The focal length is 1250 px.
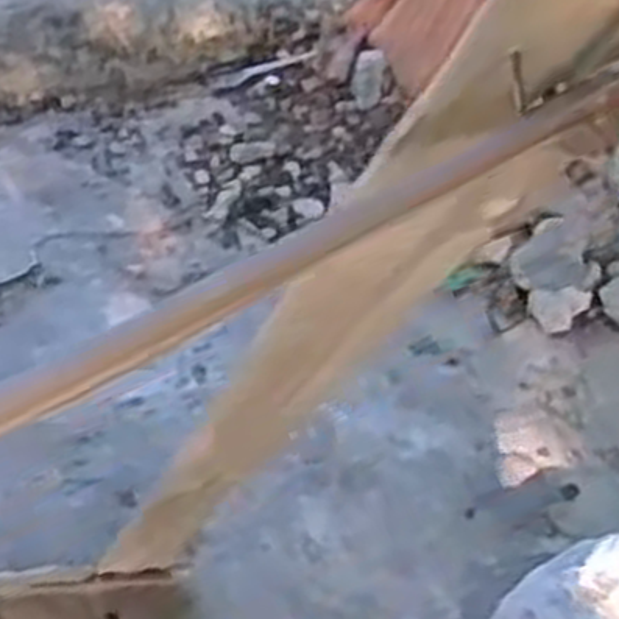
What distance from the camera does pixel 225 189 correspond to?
163.9 cm

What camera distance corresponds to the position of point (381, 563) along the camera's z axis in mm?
1197

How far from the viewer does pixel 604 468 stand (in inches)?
53.08

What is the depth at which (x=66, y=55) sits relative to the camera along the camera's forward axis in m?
1.76

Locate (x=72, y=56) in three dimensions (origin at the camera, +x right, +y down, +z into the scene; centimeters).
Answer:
(-33.0, -34.8, 176.1)

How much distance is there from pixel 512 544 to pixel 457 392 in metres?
0.23

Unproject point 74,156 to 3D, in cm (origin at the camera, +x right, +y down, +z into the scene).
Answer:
(-30.7, -19.8, 163.3)

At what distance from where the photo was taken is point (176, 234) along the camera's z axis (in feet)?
5.12

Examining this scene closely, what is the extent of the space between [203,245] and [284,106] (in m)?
0.33

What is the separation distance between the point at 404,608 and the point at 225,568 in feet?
0.56

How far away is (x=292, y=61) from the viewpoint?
186.1 centimetres

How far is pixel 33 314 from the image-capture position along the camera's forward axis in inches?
54.98

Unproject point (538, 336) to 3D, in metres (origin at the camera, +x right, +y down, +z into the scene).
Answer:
(0.267, 0.033, 1.500)

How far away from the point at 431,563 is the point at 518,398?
279mm

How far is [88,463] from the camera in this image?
122.5cm

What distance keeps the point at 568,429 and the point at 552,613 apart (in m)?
0.39

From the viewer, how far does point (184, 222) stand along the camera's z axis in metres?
1.58
